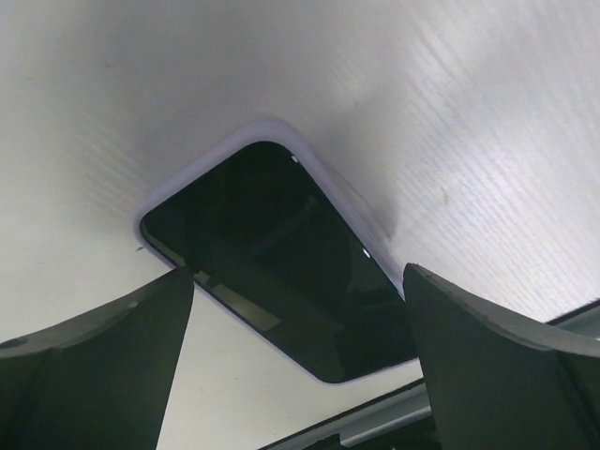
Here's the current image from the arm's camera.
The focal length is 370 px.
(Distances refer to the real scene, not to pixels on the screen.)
Q: For the log: distance between the spot at column 180, row 298 and the spot at column 90, row 91? A rough figure will do.
A: Roughly 7 centimeters.
Q: Need the closer of the spot at column 90, row 91 and the spot at column 180, row 298 to the camera.
A: The spot at column 90, row 91.
Q: How far does the camera sit from the spot at column 367, row 288? A rough figure will do.
A: Roughly 17 centimeters.
Q: The spot at column 395, row 341 from the spot at column 300, row 386, distance? A rough figure will do.
A: Roughly 7 centimeters.
